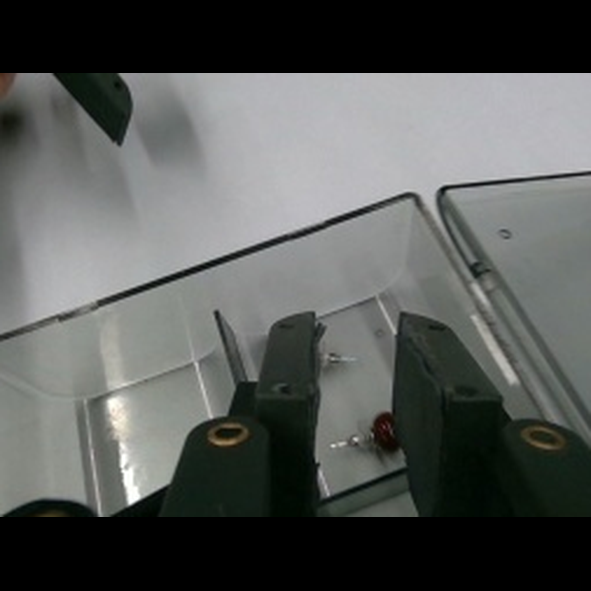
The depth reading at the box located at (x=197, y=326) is 149 mm.
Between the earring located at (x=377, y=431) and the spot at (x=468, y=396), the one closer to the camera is the spot at (x=468, y=396).
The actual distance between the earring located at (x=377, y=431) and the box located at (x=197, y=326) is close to 60 mm.
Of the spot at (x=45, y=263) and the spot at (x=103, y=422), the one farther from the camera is the spot at (x=45, y=263).
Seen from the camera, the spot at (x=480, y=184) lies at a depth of 186 mm.
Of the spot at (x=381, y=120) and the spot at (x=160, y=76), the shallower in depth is the spot at (x=381, y=120).
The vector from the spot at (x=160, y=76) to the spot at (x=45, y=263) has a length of 112 mm.
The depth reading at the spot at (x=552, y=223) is 177 mm.
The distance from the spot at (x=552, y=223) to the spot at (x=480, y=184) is 29 mm.
